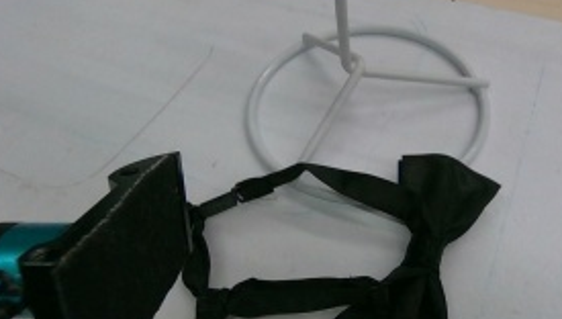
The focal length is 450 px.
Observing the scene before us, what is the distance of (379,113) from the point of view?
0.246 m

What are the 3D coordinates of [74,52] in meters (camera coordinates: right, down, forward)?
(-0.141, -0.075, 0.327)

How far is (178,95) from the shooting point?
0.282 m

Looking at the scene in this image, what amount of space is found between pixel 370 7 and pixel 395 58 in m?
0.058

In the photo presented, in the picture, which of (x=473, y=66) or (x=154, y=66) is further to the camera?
(x=154, y=66)

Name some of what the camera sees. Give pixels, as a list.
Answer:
- white wire display stand (352, 66)

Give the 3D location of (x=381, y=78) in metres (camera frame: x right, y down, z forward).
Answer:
(0.056, -0.045, 0.241)

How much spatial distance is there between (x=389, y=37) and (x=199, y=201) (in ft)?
0.524

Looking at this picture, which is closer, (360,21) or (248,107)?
(248,107)

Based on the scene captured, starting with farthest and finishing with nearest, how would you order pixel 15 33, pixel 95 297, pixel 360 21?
1. pixel 15 33
2. pixel 360 21
3. pixel 95 297

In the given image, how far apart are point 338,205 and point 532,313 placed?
0.313 ft

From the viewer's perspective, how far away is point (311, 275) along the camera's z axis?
0.195 meters

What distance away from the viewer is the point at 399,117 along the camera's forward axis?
242 millimetres

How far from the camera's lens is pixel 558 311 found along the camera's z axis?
0.165 meters

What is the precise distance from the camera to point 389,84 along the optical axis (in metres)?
0.259

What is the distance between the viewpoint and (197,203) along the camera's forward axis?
0.229 metres

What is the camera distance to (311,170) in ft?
0.669

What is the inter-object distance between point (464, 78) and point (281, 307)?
0.162 meters
